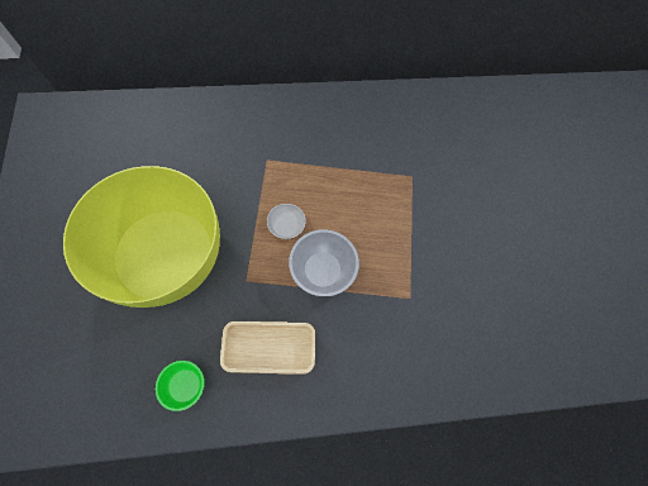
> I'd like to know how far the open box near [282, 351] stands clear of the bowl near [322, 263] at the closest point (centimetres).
4.3
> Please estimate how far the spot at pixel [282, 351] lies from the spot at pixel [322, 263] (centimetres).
15.4
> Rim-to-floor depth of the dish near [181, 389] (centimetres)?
2.3
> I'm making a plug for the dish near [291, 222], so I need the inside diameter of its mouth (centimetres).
6.3
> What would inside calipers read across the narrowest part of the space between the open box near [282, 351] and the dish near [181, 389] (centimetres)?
2.8
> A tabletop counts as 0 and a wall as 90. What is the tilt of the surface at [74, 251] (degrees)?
87
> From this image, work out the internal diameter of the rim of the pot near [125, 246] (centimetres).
20.6
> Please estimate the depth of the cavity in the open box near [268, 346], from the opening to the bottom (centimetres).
2.3
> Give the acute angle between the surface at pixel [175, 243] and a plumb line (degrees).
90
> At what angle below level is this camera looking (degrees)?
69
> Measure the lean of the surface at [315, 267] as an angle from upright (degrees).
90
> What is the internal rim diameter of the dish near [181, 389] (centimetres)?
6.1
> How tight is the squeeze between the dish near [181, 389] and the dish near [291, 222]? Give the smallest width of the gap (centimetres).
23.4
